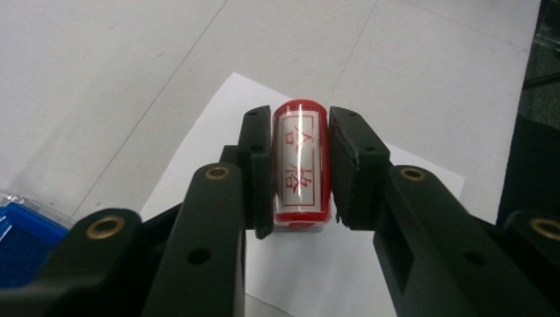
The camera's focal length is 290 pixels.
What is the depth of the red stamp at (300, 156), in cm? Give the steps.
Physical size: about 4.8 cm
Opposite edges: (300, 99), (302, 229)
Size in pixels = sqrt((302 - 300)^2 + (229 - 99)^2) = 130 px
Depth = focal length * physical size / size in pixels = 290 * 4.8 / 130 = 10.7 cm
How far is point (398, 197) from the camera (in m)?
0.072
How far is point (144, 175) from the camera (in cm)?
15.1
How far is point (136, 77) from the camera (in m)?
0.170
